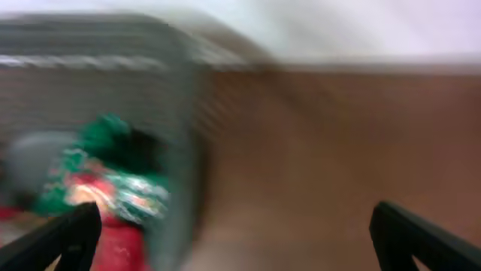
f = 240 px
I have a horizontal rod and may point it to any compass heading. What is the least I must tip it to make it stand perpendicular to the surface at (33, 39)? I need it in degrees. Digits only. 31
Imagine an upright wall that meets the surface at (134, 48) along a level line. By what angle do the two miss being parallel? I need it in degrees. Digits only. 56
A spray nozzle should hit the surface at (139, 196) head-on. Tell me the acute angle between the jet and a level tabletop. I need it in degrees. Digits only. 67
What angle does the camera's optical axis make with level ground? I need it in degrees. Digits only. 72
